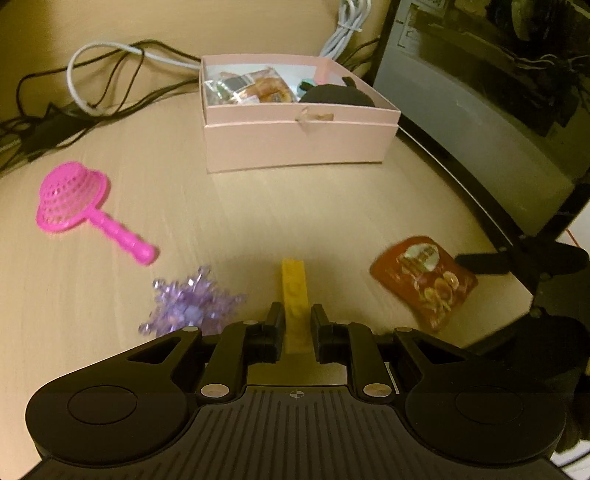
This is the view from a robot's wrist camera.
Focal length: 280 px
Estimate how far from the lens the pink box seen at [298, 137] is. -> about 9.8 inches
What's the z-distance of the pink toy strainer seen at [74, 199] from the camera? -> about 7.2 inches
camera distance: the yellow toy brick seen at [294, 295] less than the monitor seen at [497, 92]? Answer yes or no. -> yes
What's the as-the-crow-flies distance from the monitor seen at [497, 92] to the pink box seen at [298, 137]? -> about 9.9 inches
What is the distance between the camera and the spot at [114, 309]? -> about 6.0 inches
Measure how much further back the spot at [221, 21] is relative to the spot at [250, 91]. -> about 1.8 inches
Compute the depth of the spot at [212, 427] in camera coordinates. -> about 1.9 inches
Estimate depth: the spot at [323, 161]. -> about 11.2 inches
